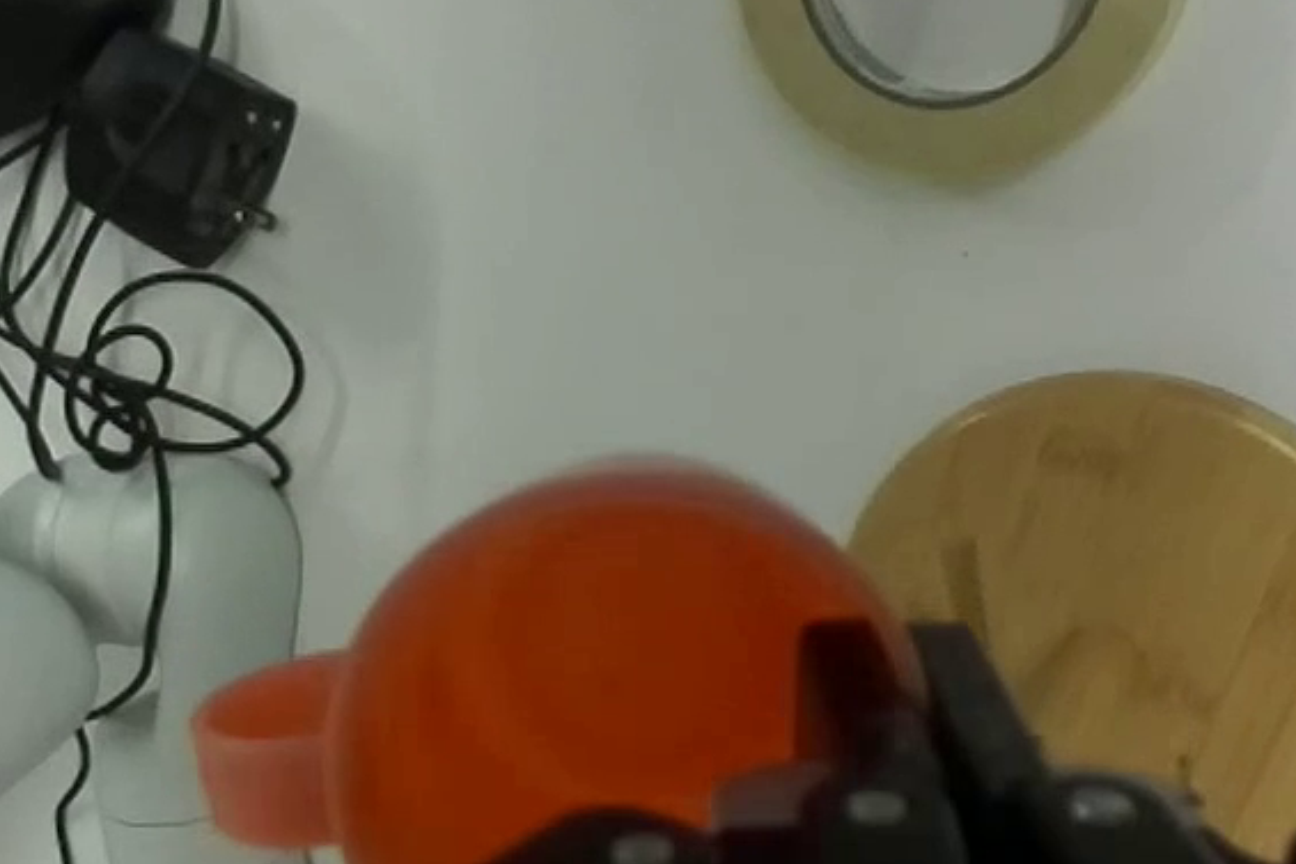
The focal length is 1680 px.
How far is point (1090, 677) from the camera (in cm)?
46.8
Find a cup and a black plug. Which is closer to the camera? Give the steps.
Cup: pixel (565, 677), depth ≈ 17.5 cm
Black plug: pixel (173, 138), depth ≈ 51.8 cm
Compare the depths: 17.5 < 51.8
Closer to the camera: cup
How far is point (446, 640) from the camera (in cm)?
17.7
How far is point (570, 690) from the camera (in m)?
0.17
